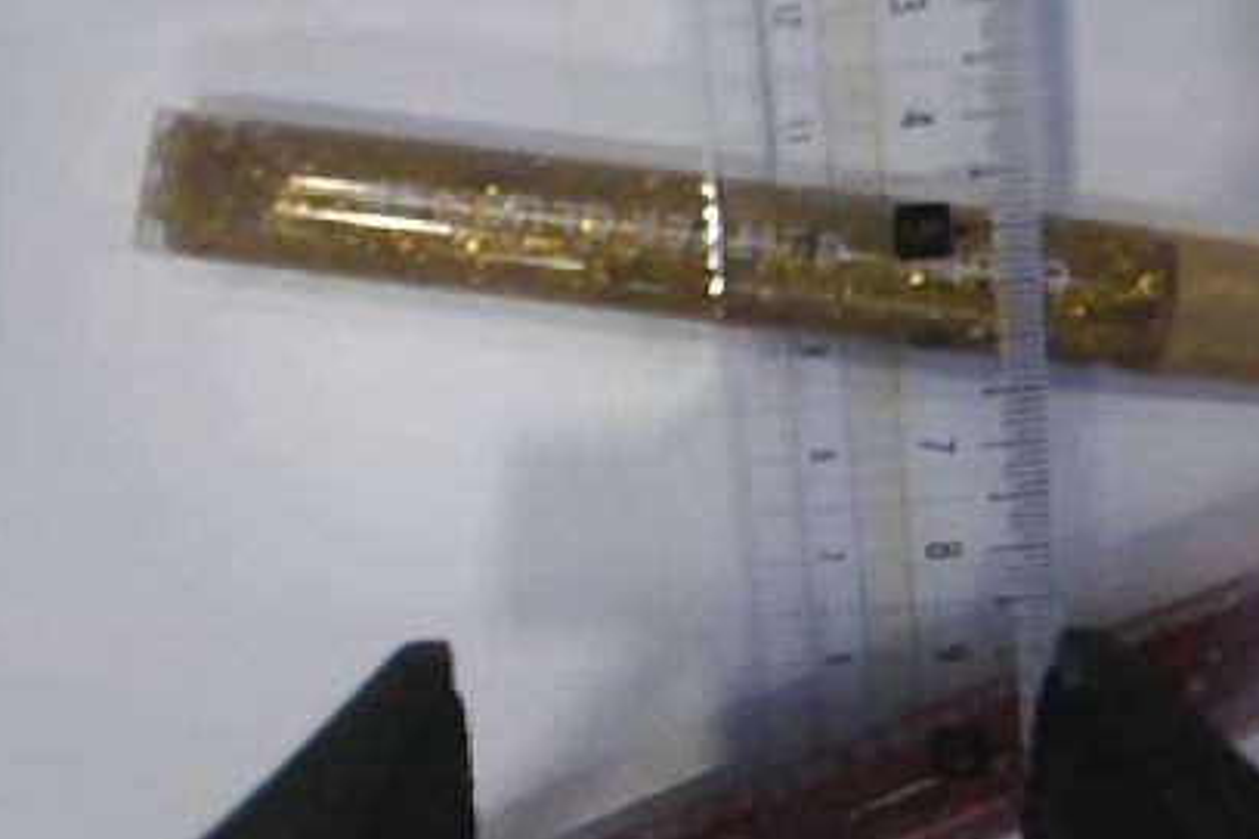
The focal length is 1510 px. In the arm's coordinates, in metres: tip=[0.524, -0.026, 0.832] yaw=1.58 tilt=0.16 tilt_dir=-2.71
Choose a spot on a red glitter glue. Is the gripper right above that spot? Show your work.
Red glitter glue: at (895, 803)
Spot straight below the gripper: (761, 504)
Gap right in the image ≈ 0.014 m
Gap up in the image ≈ -0.025 m
Image right, in the arm's axes = (cos(yaw), sin(yaw)) = (cos(1.58), sin(1.58)) = (-0.009, 1.000)
Image up, in the arm's axes = (-sin(yaw), cos(yaw)) = (-1.000, -0.009)
Move = gap right × image right + gap up × image up = 0.014 × (-0.009, 1.000) + (-0.025) × (-1.000, -0.009) = (0.025, 0.014) m
Goal = tip + move = (0.524, -0.026) + (0.025, 0.014) = (0.549, -0.012) m
Distance to move = √(0.025² + 0.014²) = 0.029 m
Lined up (within 0.02 m)? 0.029 ≥ 0.02, so no
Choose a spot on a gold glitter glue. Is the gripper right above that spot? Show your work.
Gold glitter glue: at (815, 252)
Spot straight below the gripper: (761, 504)
Gap right in the image ≈ 0.005 m
Gap up in the image ≈ 0.028 m
Image right, in the arm's axes = (cos(yaw), sin(yaw)) = (cos(1.58), sin(1.58)) = (-0.009, 1.000)
Image up, in the arm's axes = (-sin(yaw), cos(yaw)) = (-1.000, -0.009)
Move = gap right × image right + gap up × image up = 0.005 × (-0.009, 1.000) + 0.028 × (-1.000, -0.009) = (-0.028, 0.005) m
Goal = tip + move = (0.524, -0.026) + (-0.028, 0.005) = (0.496, -0.021) m
Distance to move = √((-0.028)² + 0.005²) = 0.028 m
Lined up (within 0.02 m)? 0.028 ≥ 0.02, so no
